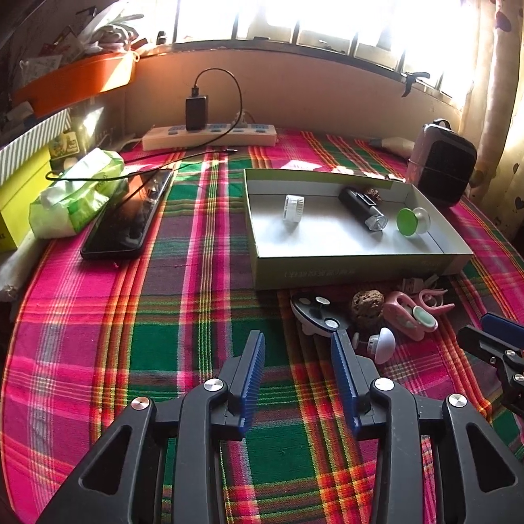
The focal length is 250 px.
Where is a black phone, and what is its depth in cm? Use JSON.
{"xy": [119, 231], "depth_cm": 19.7}
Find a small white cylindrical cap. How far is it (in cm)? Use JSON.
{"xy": [294, 204], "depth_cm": 23.7}
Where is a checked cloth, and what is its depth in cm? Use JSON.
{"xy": [103, 333], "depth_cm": 14.0}
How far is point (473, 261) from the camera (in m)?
0.285
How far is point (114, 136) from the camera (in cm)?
36.9
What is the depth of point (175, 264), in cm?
19.7
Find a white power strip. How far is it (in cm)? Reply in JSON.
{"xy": [173, 137], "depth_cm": 35.4}
